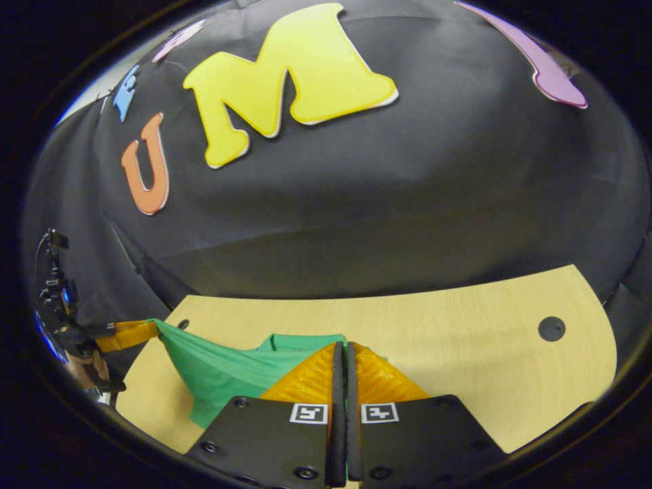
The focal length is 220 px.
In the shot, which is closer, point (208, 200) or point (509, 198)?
point (509, 198)

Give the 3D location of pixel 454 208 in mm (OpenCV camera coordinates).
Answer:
(180, -59, 268)

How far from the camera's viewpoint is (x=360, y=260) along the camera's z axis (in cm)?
37.1

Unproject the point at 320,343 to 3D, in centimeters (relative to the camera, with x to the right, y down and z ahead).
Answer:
(-1.1, 19.2, 34.0)

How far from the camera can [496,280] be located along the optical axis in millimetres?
321

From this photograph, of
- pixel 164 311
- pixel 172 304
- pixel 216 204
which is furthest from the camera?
pixel 172 304

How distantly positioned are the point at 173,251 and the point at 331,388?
63.7cm

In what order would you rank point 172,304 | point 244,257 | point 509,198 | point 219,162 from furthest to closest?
point 172,304 → point 244,257 → point 219,162 → point 509,198

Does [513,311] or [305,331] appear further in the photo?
[305,331]

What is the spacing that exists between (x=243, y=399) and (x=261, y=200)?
13.60 inches

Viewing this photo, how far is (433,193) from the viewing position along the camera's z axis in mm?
266

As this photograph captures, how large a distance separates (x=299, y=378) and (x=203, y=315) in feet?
1.853

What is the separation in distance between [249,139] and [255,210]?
14.4 cm

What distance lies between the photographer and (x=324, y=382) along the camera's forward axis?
0.085 meters

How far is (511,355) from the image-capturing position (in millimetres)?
184

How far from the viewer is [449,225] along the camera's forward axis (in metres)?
0.285

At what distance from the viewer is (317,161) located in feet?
0.970

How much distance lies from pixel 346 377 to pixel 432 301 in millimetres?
312

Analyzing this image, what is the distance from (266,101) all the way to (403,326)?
0.470m

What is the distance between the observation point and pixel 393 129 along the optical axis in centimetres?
23.7

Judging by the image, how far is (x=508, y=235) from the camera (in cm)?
25.9

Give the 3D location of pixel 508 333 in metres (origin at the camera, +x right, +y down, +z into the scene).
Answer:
(0.275, 0.154, 0.217)

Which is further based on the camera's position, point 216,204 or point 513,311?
point 216,204
